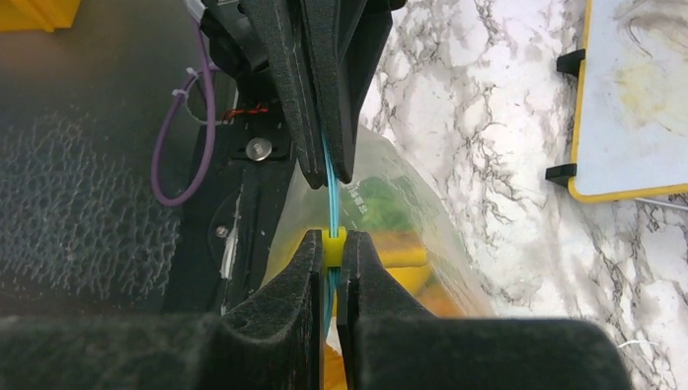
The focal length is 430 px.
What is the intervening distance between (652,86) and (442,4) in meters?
0.276

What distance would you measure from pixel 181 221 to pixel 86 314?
0.125 meters

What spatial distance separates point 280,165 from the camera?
47.7 cm

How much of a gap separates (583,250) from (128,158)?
501 millimetres

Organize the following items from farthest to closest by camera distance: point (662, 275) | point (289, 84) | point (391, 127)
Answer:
point (391, 127), point (662, 275), point (289, 84)

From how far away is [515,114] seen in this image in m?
0.472

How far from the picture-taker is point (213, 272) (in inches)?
17.12

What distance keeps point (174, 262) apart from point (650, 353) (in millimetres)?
452

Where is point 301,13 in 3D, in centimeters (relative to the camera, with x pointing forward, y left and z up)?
(12.4, 1.2, 5.3)

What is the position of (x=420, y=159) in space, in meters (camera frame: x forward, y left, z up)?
(0.463, -0.083, 0.039)

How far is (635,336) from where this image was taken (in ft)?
1.199

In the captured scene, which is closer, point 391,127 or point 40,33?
point 391,127

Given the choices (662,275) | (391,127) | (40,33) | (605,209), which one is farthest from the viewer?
(40,33)

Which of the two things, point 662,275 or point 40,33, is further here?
point 40,33

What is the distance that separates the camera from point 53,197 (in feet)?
1.620

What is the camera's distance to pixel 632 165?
1.191ft

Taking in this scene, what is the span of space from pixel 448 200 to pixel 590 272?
0.148 meters

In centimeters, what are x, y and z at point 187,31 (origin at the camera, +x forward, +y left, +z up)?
(58.3, 21.4, 22.4)

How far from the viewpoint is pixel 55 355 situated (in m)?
0.033

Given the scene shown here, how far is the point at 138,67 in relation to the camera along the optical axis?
1.853 feet

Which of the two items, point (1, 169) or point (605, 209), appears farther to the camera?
point (1, 169)

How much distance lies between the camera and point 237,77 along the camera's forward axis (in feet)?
1.485

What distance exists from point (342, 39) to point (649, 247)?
1.321 feet
